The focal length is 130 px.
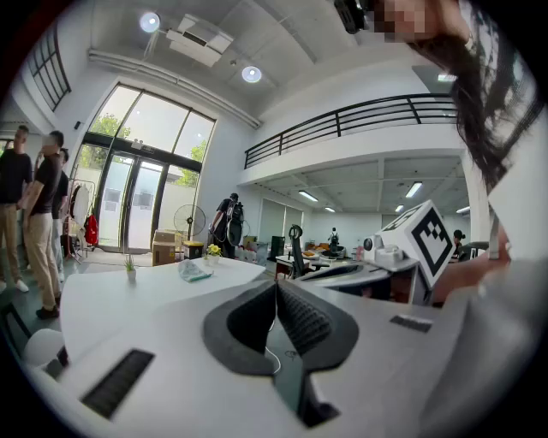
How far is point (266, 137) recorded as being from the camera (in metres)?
3.68

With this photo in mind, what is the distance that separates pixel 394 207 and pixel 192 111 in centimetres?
849.7

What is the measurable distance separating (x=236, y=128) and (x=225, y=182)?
6.660ft

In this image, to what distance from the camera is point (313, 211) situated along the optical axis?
6.75m

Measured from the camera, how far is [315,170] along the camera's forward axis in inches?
120.08

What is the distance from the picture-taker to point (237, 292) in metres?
0.08

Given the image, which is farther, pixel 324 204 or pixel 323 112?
pixel 324 204

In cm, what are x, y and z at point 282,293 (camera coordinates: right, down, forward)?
(0.6, 6.1, 9.4)

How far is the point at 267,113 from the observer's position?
3.70 m

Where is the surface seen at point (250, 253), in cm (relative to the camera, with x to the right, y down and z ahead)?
(-69.3, 106.9, 368.0)

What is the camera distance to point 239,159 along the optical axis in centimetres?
404.6

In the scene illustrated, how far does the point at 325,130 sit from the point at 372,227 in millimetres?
4985

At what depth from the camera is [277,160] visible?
2985 mm

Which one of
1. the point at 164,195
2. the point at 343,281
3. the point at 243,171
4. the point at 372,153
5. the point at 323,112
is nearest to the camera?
the point at 343,281

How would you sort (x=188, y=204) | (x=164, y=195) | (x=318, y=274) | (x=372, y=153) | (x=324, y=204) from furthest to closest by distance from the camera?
(x=324, y=204), (x=188, y=204), (x=164, y=195), (x=372, y=153), (x=318, y=274)

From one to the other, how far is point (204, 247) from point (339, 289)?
142.02 inches

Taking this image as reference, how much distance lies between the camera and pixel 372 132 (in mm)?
1567

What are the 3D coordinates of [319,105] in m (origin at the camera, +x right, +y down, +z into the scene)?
(1.123, -2.751, 2.476)

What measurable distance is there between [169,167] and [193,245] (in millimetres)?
2289

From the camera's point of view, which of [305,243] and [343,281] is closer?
[343,281]

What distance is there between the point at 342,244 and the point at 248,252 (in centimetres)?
478.6

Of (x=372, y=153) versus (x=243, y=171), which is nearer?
(x=372, y=153)

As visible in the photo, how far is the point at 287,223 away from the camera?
20.016 ft
